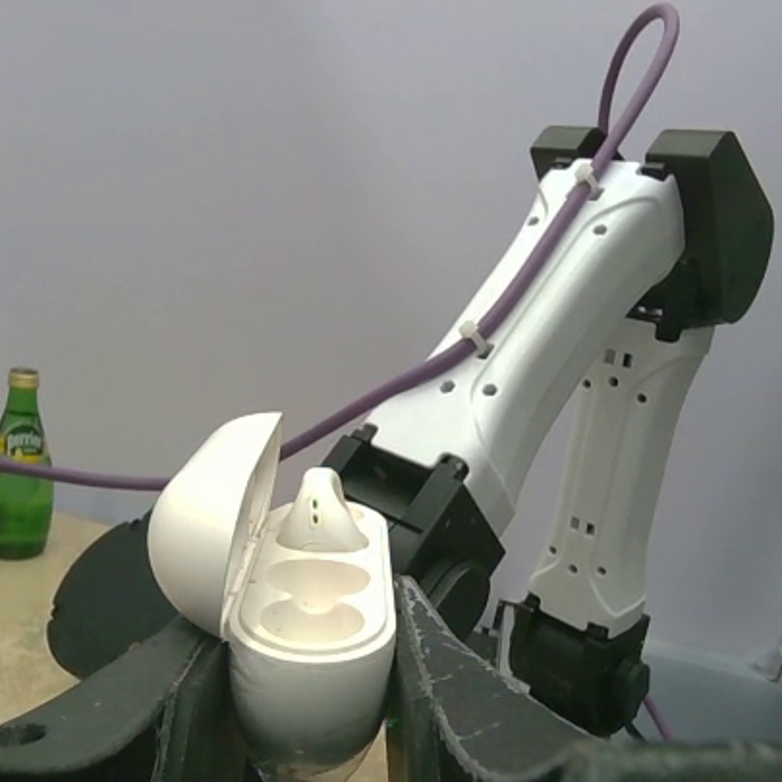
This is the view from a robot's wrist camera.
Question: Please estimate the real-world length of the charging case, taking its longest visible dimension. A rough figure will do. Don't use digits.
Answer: Two inches.

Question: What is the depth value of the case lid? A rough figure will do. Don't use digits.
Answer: Four inches.

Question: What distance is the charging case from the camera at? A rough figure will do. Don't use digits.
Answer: Four inches.

